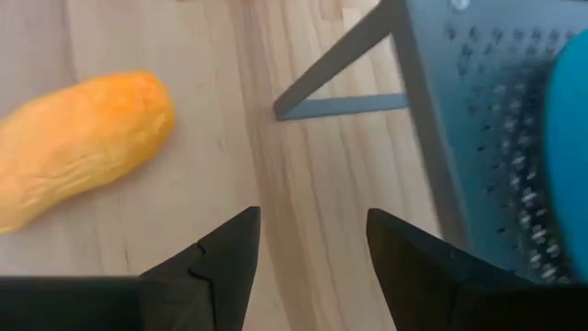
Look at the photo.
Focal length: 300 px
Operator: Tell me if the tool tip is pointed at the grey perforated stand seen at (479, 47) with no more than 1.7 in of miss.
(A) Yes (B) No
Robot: (B)
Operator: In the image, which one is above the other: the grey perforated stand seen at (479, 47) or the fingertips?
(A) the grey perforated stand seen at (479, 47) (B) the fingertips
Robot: (A)
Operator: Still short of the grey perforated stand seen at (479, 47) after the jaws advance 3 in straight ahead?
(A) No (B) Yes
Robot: (A)
